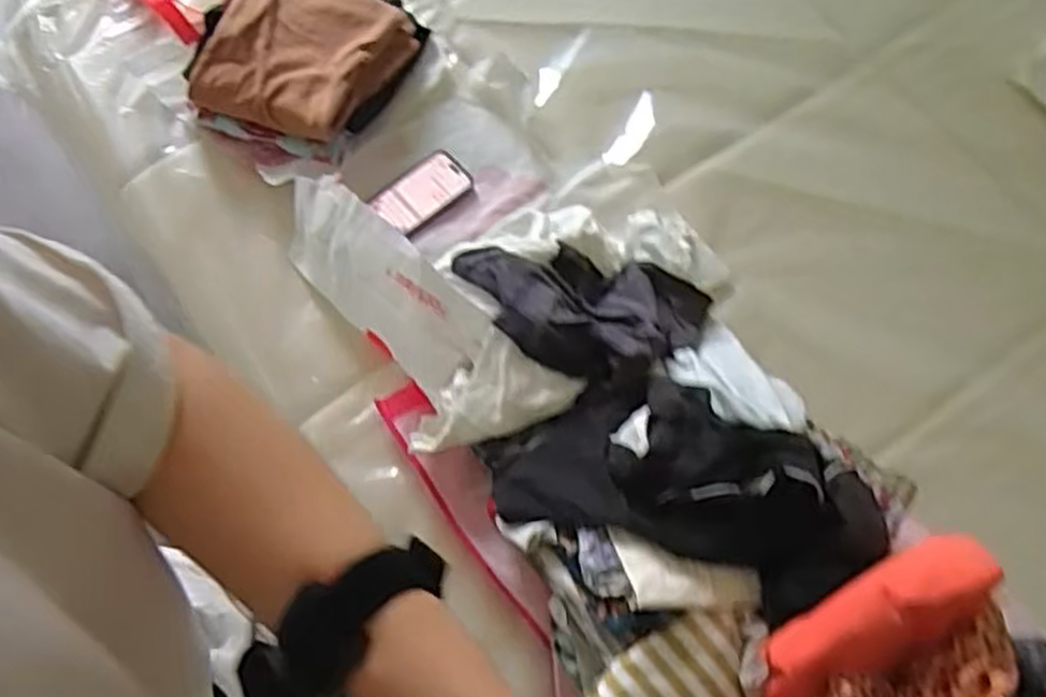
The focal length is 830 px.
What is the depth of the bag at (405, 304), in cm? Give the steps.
Opposite edges: (293, 183), (476, 356)
True span ≈ 30.5 cm
Apparent span = √((476 − 293)² + (356 − 183)²) = 252 px
Distance = focal length × true span ÷ apparent span = 830 × 30.5 ÷ 252 = 100.5 cm
